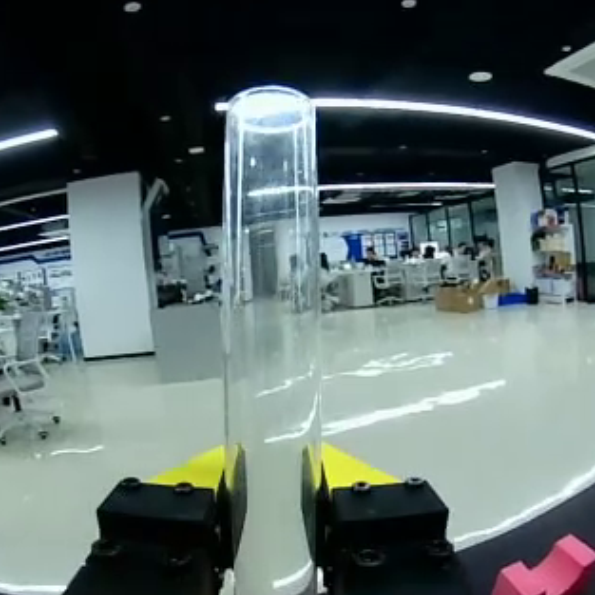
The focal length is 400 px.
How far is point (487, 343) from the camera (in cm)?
386.5
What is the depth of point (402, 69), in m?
3.248
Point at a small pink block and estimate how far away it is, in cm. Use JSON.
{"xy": [527, 592], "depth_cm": 18.4}
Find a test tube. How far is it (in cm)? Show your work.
Pixel: (268, 286)
Opposite edges: (227, 424), (318, 424)
Span in pixels = 318 - 227 = 91 px
Real span ≈ 2.0 cm
Distance = focal length × real span / span in pixels = 400 × 2.0 / 91 = 8.8 cm
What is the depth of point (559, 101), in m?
3.451
